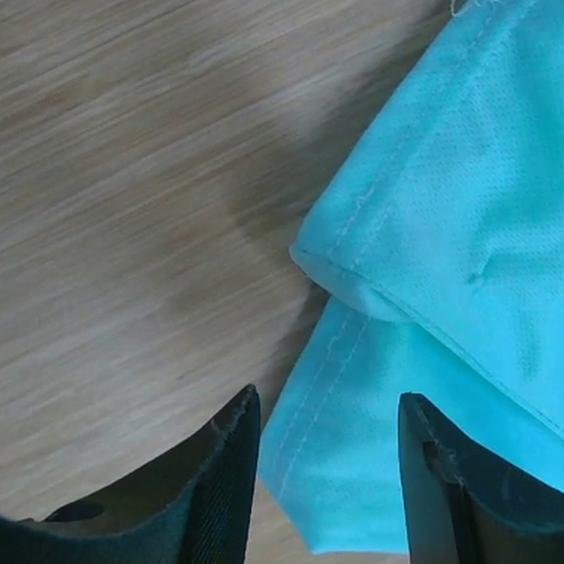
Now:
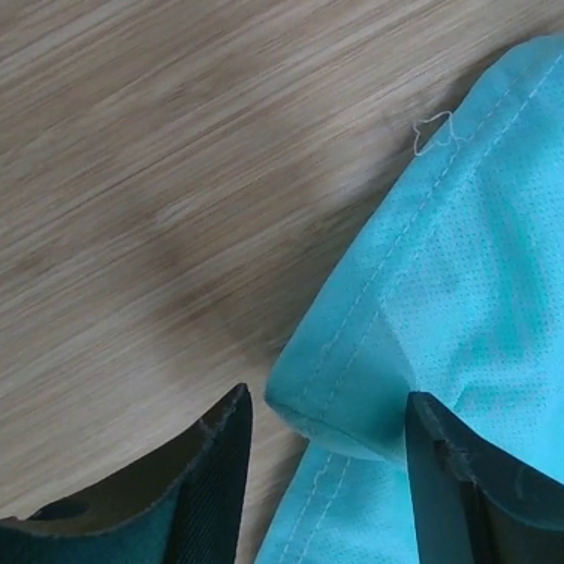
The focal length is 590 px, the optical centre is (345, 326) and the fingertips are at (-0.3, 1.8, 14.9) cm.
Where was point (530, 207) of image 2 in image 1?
[563, 69]
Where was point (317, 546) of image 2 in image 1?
[329, 411]
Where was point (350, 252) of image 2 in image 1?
[382, 107]
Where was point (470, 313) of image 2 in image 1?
[498, 178]
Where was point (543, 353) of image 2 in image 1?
out of view
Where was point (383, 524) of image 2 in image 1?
[395, 388]
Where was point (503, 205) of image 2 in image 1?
[537, 67]
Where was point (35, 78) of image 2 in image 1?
out of view
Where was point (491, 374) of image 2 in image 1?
[517, 241]
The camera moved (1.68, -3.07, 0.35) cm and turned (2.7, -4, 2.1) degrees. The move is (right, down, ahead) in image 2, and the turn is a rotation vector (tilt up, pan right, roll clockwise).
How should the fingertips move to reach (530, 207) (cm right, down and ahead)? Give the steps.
Match in image 1: (563, 69)
Lens distortion: small
With the camera's turn undone = (563, 69) rotated by (-2.7, 4, -2.1) degrees = (597, 86)
Shift in y = 86 − 207 = -121 px
Pixels from centre = 86 − 326 = -240 px
Depth = (focal length × move down − pixels from centre × move ahead) / shift = (590 × (-3.07) − (-240) × 0.35) / (-121) = (-1811.3 − (-84)) / (-121) = -1727.3 / (-121) = 14.3 cm
Right of the camera = (x − centre x) × depth / focal length = (530 − 345) × 14.3 / 590 = 4.5 cm
Down from the camera = (y − centre y) × depth / focal length = (207 − 326) × 14.3 / 590 = -2.9 cm
From the fingertips = (right, down, depth) − fingertips = (4.5, -2.9, 14.3) − (-0.3, 1.8, 14.9) = (4.8, -4.7, -0.6) cm
Would the fingertips close on that exact spot? no
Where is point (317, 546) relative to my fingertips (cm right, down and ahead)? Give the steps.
Match in image 1: (329, 411)
Lens distortion: small
With the camera's turn undone = (329, 411) rotated by (-2.7, 4, -2.1) degrees = (374, 439)
Shift in y = 439 − 546 = -107 px
Pixels from centre = 439 − 326 = 113 px
Depth = (focal length × move down − pixels from centre × move ahead) / shift = (590 × (-3.07) − 113 × 0.35) / (-107) = (-1811.3 − 39.55) / (-107) = -1850.85 / (-107) = 17.3 cm
Right of the camera = (x − centre x) × depth / focal length = (317 − 345) × 17.3 / 590 = -0.8 cm
Down from the camera = (y − centre y) × depth / focal length = (546 − 326) × 17.3 / 590 = 6.5 cm
From the fingertips = (right, down, depth) − fingertips = (-0.8, 6.5, 17.3) − (-0.3, 1.8, 14.9) = (-0.5, 4.7, 2.4) cm
Would the fingertips close on that exact spot? no
